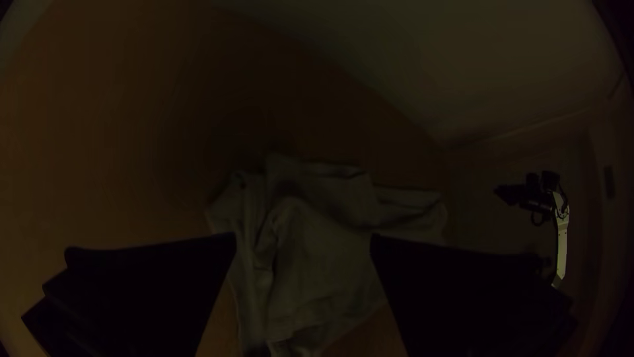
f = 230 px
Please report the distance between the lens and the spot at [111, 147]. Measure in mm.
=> 127 millimetres
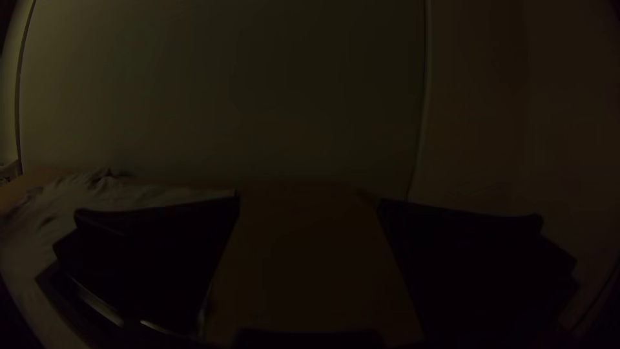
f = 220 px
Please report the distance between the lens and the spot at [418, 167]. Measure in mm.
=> 684 millimetres
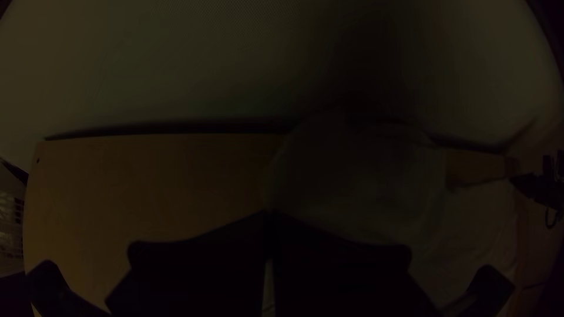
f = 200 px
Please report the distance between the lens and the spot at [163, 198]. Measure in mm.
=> 135 millimetres
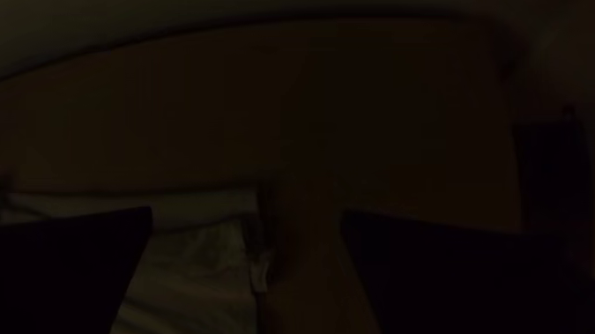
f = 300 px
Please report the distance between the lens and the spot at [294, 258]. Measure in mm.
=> 302 millimetres
